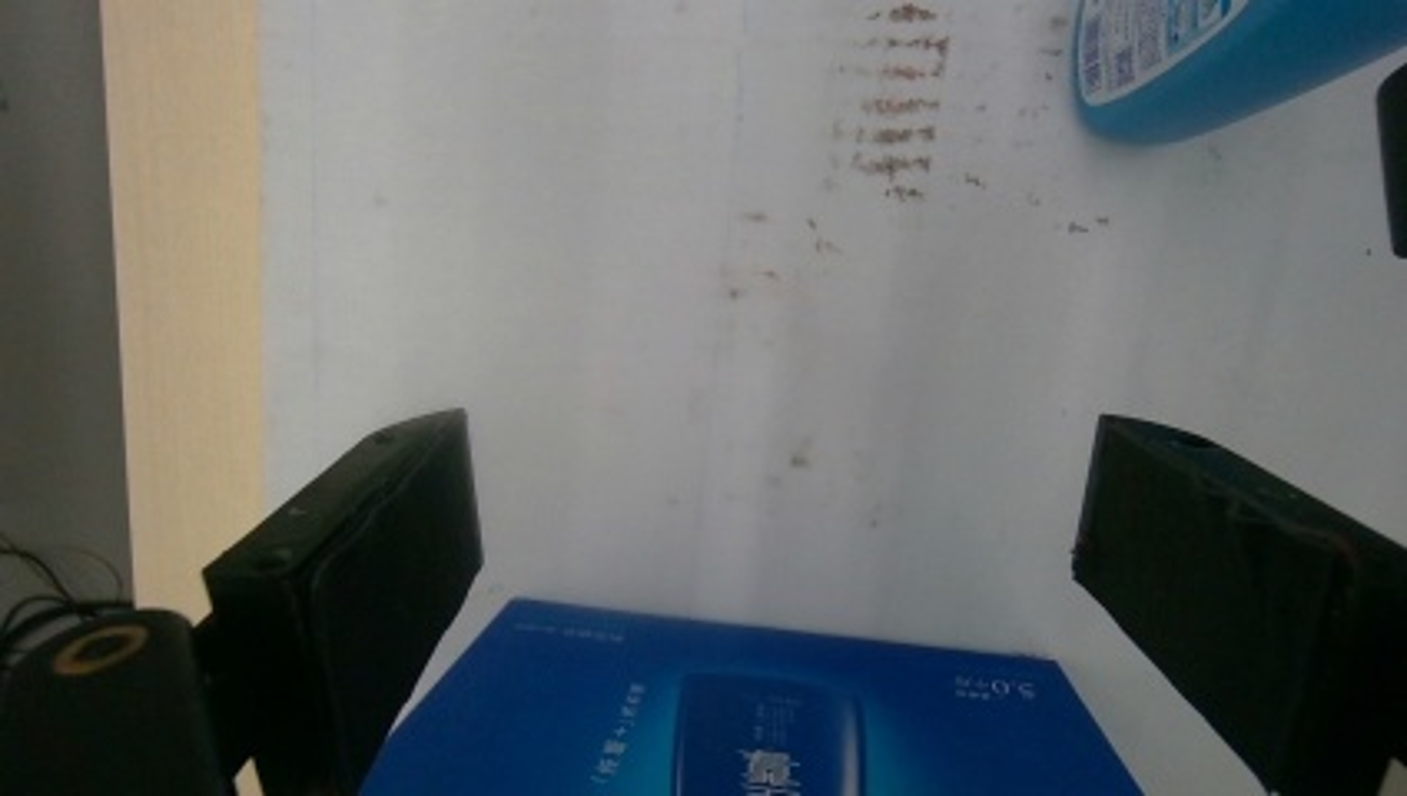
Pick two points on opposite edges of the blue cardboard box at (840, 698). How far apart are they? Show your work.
Real size ≈ 24.7 cm
Edge pixels: (426, 698), (1076, 698)
Size in the image = 1076 - 426 = 650 px
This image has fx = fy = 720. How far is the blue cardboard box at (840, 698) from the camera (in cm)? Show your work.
Distance from the camera = focal length × real size / size in the image = 720 × 24.7 / 650 = 27.4 cm
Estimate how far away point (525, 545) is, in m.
0.33
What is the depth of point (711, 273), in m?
0.30
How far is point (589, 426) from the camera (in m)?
0.31
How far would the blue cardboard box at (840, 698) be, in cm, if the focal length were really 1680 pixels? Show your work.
Distance from the camera = focal length × real size / size in the image = 1680 × 24.7 / 650 = 63.8 cm
